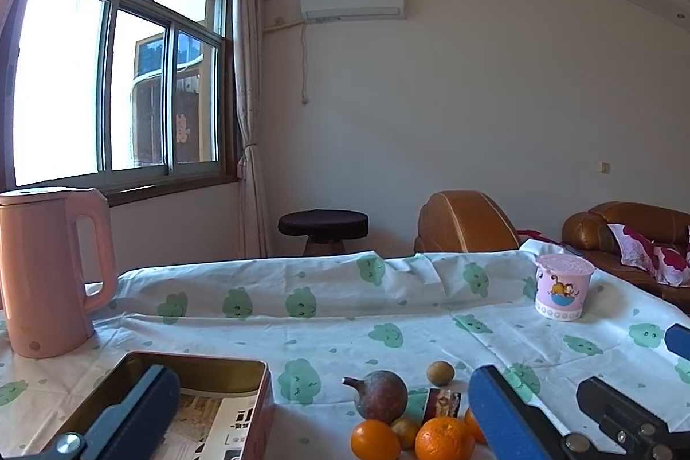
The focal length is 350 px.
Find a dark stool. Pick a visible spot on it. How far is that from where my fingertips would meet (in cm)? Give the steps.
Where the fingertips would meet: at (321, 360), depth ~ 13.1 cm
Dark stool: at (322, 225), depth ~ 213.6 cm
Ahead = object depth - fingertip depth = 213.6 - 13.1 = 200.5 cm
Right of the fingertips ~ 0.3 cm
Down from the fingertips ~ -30.1 cm
Distance = sqrt(ahead**2 + right**2 + down**2) = sqrt(200.5**2 + 0.3**2 + (-30.1)**2) = 202.7 cm
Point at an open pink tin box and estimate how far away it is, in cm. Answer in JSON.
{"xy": [241, 456], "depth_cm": 19.3}
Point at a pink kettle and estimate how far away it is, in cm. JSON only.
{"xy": [46, 272], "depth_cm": 34.5}
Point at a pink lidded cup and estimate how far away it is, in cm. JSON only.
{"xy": [563, 287], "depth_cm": 43.1}
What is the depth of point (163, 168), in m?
1.738
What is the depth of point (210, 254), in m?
2.124
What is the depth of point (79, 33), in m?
0.972
